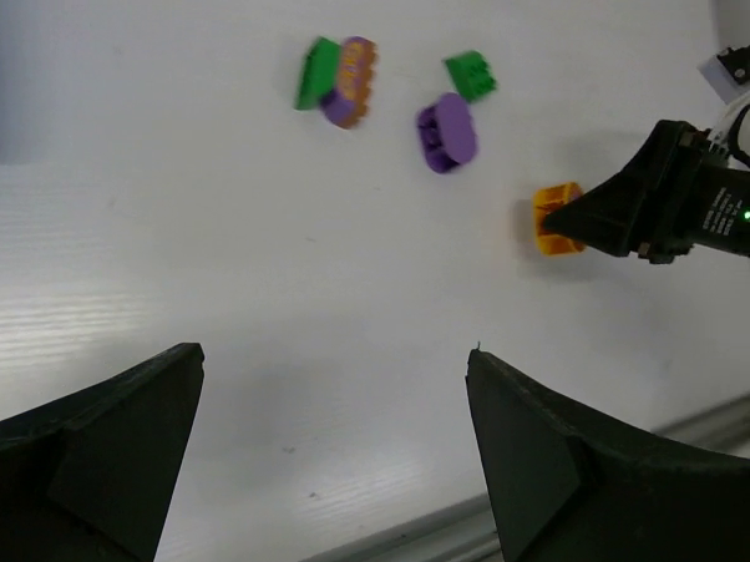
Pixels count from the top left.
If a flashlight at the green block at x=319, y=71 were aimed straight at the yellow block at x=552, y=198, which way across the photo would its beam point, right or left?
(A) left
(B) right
(B)
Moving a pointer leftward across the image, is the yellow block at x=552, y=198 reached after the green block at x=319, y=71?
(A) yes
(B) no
(B)
